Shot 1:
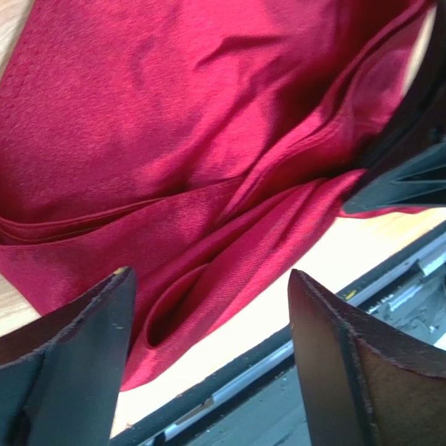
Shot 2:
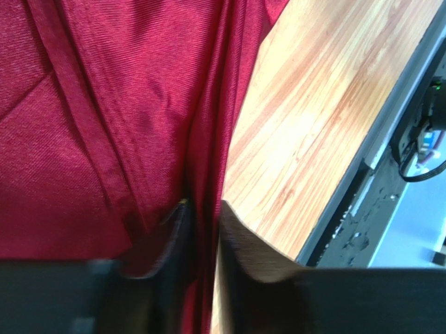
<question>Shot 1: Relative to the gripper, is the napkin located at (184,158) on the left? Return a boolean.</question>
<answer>True</answer>
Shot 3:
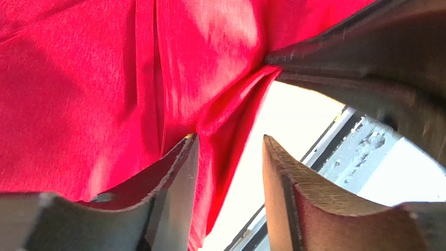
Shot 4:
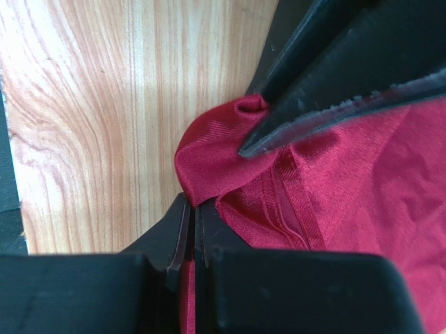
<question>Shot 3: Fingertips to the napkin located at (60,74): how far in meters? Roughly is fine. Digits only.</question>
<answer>0.08</answer>
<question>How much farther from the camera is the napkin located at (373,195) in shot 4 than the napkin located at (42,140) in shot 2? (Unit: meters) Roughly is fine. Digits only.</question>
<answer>0.08</answer>
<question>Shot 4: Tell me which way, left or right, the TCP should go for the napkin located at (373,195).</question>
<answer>right</answer>
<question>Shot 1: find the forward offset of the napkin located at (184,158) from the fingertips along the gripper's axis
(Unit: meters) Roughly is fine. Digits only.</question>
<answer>0.06</answer>
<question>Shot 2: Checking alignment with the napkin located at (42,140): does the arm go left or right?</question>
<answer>left</answer>
